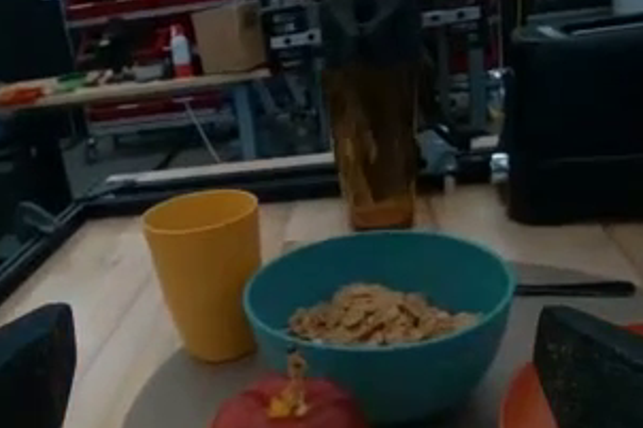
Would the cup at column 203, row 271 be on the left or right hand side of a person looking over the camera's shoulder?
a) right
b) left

b)

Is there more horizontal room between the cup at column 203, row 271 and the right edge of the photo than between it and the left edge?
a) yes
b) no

a)

